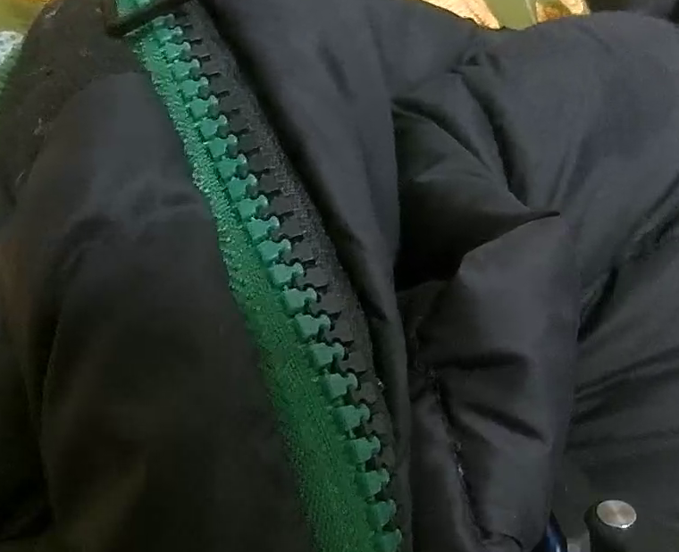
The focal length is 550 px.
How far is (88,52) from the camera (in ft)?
0.23

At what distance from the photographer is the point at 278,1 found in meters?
0.08

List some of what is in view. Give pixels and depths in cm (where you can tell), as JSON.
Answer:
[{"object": "black puffer jacket", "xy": [659, 232]}, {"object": "green zipper", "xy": [293, 304], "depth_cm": 6.2}]

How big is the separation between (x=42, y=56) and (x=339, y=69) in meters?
0.05

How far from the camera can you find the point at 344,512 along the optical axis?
5.6cm

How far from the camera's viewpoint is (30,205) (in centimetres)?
6.2

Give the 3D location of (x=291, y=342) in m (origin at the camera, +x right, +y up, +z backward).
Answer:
(-0.005, -0.007, -0.061)

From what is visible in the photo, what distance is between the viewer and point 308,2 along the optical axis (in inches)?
3.16

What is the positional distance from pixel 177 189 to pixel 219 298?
1.5cm

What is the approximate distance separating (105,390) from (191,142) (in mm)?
32

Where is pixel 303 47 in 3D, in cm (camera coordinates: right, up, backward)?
(-0.5, 3.3, -7.5)

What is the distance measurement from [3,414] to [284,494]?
48mm

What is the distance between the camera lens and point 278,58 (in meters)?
0.07

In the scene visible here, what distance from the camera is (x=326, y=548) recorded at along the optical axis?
5.5 centimetres

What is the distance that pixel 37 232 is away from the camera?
2.36 inches
